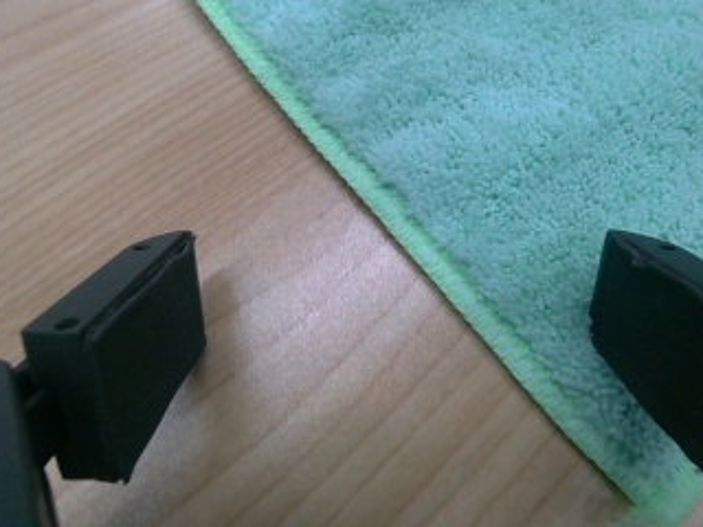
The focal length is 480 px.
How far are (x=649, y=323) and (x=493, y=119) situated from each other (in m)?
0.063

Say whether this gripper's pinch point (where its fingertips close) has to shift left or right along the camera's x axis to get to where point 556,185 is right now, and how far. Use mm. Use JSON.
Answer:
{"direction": "right", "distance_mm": 35}

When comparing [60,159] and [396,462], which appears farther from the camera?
[60,159]

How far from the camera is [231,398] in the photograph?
0.098m

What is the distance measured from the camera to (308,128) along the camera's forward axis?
11.8 cm

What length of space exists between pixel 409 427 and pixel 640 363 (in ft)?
0.144

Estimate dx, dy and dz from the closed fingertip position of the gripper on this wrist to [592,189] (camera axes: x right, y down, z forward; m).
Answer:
(0.044, -0.020, 0.000)

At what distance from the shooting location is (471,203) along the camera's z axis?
0.111 m

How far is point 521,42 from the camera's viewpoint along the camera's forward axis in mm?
126

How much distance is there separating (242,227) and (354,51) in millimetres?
56

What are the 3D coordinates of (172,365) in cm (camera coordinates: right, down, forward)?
(-3.0, 1.7, 8.2)

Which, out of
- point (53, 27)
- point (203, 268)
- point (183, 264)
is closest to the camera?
point (183, 264)

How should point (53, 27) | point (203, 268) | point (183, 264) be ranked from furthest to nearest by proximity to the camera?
point (53, 27) → point (203, 268) → point (183, 264)

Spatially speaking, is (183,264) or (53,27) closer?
(183,264)

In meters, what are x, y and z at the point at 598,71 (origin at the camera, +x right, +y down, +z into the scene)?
(0.065, -0.051, 0.122)

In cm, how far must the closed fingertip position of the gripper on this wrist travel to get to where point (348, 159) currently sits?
3.1

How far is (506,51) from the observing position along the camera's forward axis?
12.5 centimetres

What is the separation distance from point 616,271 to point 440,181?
4.4 cm

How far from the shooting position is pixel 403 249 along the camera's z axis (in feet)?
0.353

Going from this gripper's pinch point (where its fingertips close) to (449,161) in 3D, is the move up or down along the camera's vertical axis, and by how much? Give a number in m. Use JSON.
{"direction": "up", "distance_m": 0.027}

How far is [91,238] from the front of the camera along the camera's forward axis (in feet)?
0.362

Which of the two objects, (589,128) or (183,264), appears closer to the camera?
(183,264)

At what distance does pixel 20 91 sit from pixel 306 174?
78mm

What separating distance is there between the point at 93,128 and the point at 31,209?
24 millimetres

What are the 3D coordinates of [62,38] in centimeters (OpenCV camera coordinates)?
(-7.7, -6.0, 12.9)

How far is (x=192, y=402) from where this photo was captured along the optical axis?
0.322ft

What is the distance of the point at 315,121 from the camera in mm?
119
